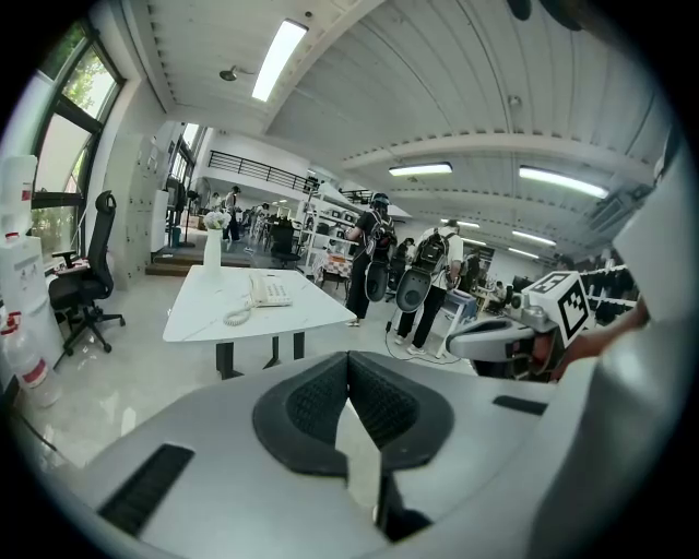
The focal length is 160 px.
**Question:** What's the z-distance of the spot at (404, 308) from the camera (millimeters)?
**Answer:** 1632mm

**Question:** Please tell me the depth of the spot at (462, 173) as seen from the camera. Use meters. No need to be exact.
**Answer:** 2.50m

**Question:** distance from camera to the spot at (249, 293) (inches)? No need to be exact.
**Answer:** 27in

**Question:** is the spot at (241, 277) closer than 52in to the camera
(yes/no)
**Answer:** yes

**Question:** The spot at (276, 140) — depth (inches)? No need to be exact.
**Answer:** 103in

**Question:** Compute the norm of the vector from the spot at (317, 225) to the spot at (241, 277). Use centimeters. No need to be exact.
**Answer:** 268cm

